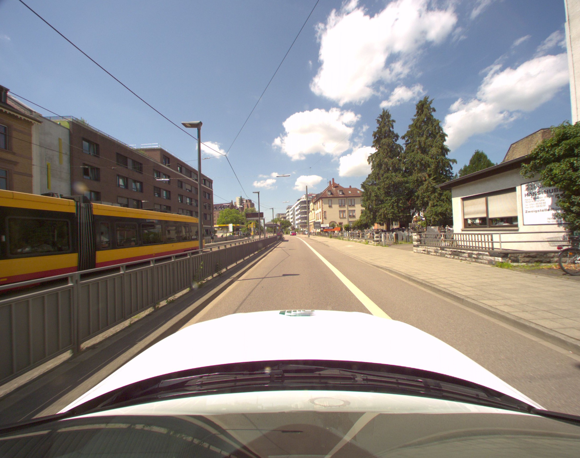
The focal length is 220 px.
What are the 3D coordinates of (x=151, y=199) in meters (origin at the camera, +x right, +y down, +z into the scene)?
(-23.62, -4.63, 35.95)

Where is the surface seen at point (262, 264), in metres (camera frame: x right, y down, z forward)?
(-1.45, 1.69, 10.00)

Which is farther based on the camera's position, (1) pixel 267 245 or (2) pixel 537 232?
(1) pixel 267 245

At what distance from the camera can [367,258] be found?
433 inches

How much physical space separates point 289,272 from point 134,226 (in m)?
9.77

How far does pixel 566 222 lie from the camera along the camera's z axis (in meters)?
6.56

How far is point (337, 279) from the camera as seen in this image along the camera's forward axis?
21.5 ft

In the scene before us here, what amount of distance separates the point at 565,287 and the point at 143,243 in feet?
54.3

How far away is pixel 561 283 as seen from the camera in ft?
15.9

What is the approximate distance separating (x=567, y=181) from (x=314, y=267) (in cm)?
792

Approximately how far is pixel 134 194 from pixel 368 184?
3351cm

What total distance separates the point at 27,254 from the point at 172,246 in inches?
337

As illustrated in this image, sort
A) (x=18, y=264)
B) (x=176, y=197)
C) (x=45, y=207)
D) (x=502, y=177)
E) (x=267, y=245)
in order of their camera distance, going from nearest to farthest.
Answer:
(x=18, y=264) → (x=45, y=207) → (x=502, y=177) → (x=267, y=245) → (x=176, y=197)

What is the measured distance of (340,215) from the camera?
65.8 m

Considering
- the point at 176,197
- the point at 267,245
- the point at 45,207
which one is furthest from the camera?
the point at 176,197

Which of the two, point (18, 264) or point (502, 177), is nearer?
point (18, 264)

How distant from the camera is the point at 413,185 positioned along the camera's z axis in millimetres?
25163

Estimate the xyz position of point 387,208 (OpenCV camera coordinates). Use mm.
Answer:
(10021, -2014, 23236)

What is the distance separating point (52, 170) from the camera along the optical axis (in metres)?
21.6

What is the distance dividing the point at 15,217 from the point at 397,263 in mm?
13188

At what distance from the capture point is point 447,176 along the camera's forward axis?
964 inches

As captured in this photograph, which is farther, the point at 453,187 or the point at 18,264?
the point at 453,187

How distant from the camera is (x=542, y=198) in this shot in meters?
7.24
